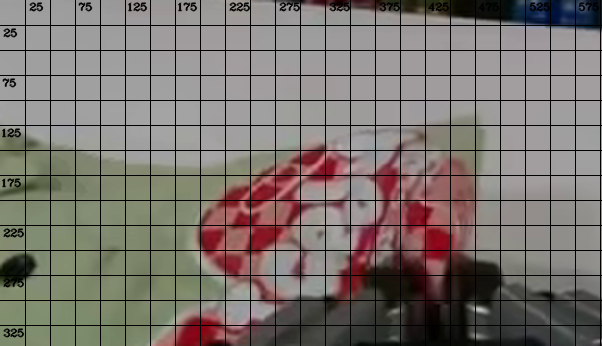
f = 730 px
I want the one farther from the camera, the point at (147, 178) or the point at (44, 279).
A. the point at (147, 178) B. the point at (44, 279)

A

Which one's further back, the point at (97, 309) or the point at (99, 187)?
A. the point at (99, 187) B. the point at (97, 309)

A

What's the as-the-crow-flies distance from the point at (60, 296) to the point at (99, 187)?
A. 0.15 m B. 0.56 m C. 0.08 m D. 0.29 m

C

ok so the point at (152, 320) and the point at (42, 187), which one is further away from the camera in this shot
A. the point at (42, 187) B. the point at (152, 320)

A

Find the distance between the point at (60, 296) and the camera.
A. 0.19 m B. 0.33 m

B

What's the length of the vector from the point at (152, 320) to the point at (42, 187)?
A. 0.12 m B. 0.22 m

A

